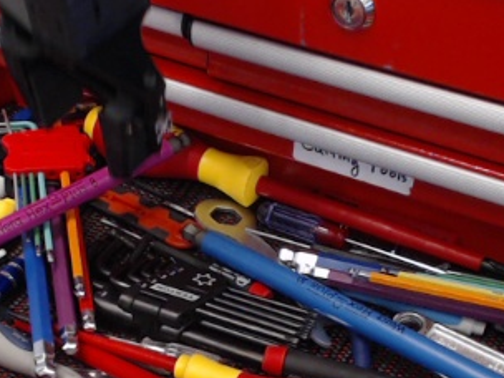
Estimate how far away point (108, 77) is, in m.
0.416
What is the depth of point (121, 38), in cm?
42.7
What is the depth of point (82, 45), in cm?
41.2
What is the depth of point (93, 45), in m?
0.418
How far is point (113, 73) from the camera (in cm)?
41.7
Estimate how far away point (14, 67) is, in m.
0.456
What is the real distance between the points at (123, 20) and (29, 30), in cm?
4.2
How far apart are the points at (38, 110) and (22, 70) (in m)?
0.028
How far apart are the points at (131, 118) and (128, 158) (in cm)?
2.4
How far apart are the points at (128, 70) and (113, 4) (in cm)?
2.7
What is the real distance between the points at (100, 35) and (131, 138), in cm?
4.4
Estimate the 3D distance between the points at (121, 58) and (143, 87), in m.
0.019
